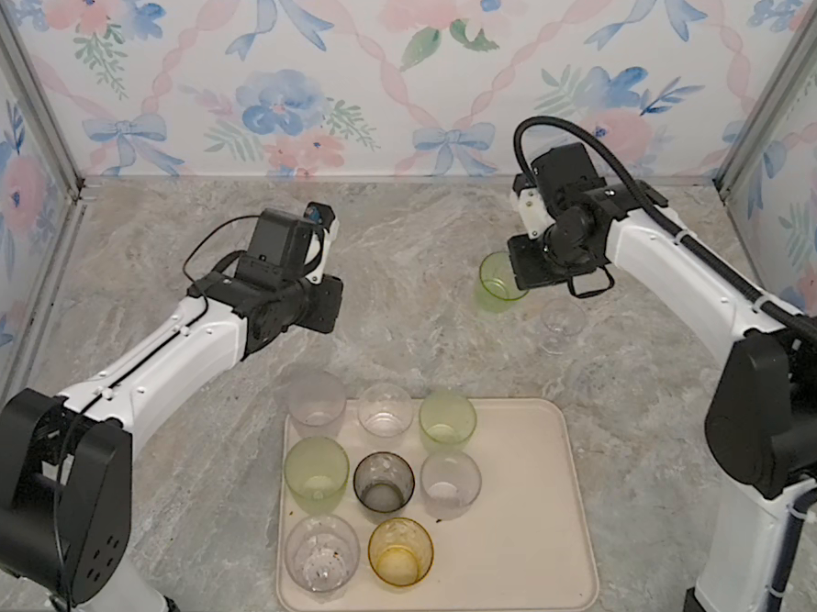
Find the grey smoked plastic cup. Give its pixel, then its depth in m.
(384, 481), 0.878 m
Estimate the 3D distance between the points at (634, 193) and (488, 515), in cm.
44.6
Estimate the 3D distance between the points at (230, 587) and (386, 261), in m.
0.536
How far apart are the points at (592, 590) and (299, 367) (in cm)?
47.3
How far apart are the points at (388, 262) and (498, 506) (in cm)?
42.3
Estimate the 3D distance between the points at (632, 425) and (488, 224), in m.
0.406
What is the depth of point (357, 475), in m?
0.819
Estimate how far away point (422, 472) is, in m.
0.826
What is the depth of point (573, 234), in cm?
71.0
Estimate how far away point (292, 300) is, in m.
0.749
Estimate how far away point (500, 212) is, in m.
1.208
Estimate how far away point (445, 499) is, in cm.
87.7
